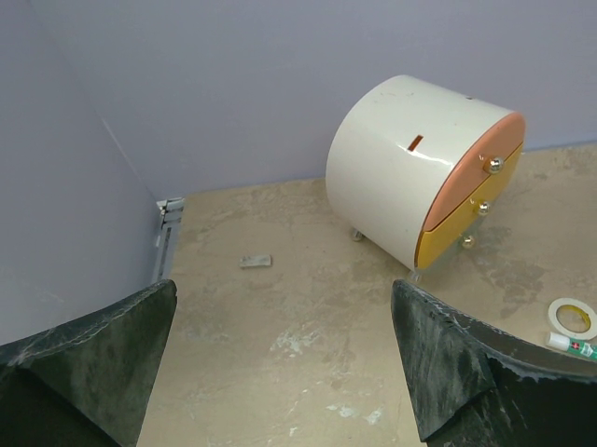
If I'm looking through this camera, how far away is pixel (198, 223) in cm? Just the number. -> 71.5
camera distance: pixel (416, 101) less than pixel (145, 179)? -> yes
What's the camera depth reading for pixel (372, 97) in cm? Just the number. -> 47.9
Give the depth of pixel (178, 124) relative to the camera. I need it in cm. Just the number. -> 64.9
What's the straight distance from pixel (372, 97) over to pixel (198, 223) in cm? Just the number. -> 41.6
Can you tell how far pixel (67, 244) is from the camera in cm? Just the number. -> 48.8
What's the distance from my viewpoint to pixel (224, 226) in cm? Just the number. -> 70.1
Say how far pixel (178, 124) is from pixel (416, 101). I need it in cm. Just the number. -> 41.5
